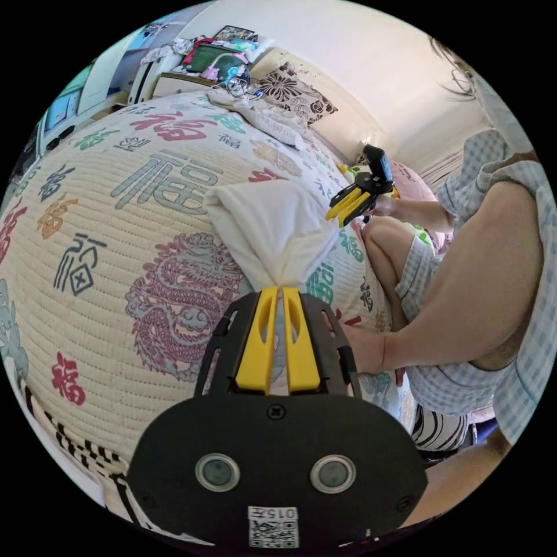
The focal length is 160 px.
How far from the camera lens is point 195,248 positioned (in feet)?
0.617

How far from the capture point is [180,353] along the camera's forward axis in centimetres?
13.6

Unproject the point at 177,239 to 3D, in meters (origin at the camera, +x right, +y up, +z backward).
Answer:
(-0.131, 0.056, -0.176)

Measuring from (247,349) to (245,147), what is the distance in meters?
0.539

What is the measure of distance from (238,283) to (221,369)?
151mm

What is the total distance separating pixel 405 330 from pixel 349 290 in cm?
17.8

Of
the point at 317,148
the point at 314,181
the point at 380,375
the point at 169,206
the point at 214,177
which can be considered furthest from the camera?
the point at 317,148

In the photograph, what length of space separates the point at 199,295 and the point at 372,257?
59.6 centimetres

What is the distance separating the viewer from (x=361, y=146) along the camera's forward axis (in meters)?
1.385

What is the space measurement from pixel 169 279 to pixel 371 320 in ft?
1.544

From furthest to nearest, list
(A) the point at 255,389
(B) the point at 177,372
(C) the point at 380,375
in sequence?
(C) the point at 380,375
(B) the point at 177,372
(A) the point at 255,389

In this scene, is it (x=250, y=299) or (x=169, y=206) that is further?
(x=169, y=206)

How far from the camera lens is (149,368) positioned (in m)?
0.113

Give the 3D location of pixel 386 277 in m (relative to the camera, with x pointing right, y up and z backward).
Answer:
(0.388, 0.025, -0.529)

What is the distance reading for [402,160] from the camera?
1.433 meters

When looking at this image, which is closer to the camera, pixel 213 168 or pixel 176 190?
pixel 176 190

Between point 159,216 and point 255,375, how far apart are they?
0.226 metres

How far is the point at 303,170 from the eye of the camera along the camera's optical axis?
52.4 cm

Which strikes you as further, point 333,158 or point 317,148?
point 333,158

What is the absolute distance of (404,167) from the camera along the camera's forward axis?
1.016m

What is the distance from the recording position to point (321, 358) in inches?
2.77

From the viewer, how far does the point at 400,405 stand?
388 mm

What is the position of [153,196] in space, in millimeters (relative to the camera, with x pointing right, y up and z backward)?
(-186, 127, -171)
